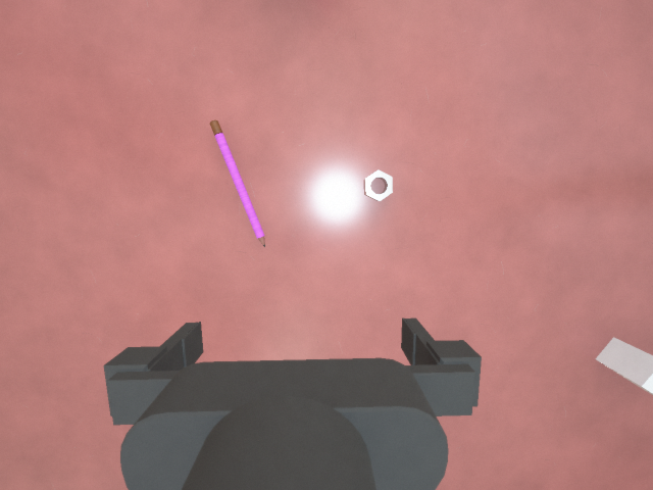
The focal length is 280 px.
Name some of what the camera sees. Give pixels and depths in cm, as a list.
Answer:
- block [629,363]: 28.7 cm
- pen [238,181]: 27.4 cm
- nut [385,181]: 27.5 cm

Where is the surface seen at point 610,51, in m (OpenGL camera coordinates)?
(0.269, 0.183, -0.265)

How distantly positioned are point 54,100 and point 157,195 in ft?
0.417

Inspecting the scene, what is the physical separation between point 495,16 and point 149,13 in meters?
0.320

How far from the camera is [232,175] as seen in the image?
27.4 centimetres

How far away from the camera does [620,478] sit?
0.341m

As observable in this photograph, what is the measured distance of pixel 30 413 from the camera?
32.2 cm

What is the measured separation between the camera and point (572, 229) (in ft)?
0.958

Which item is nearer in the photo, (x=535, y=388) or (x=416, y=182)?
(x=416, y=182)

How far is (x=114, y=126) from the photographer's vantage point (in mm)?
273

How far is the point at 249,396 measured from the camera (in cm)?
8.0

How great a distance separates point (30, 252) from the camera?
292 mm

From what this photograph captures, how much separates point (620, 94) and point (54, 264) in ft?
1.953

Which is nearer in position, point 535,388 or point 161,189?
point 161,189

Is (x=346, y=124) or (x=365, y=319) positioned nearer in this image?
(x=346, y=124)

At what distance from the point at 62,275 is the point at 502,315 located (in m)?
0.474

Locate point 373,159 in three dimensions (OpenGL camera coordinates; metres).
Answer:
(0.047, 0.085, -0.280)

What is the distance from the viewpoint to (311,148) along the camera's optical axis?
27.8cm
